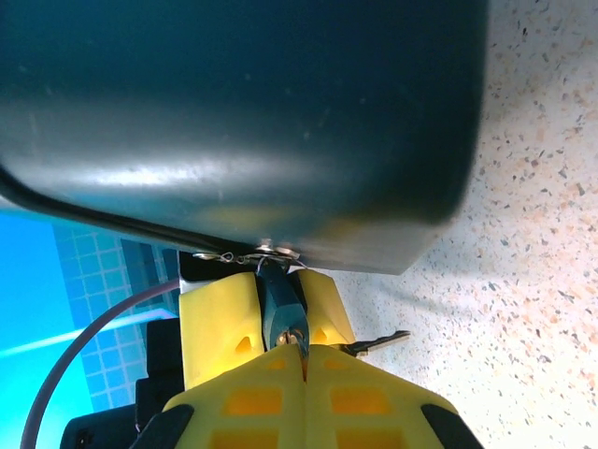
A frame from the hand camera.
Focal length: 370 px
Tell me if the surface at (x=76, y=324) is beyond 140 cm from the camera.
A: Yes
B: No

B

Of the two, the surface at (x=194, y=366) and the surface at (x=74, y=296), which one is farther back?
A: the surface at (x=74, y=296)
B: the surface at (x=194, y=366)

A

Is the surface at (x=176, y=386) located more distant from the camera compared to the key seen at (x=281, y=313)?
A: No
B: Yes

B

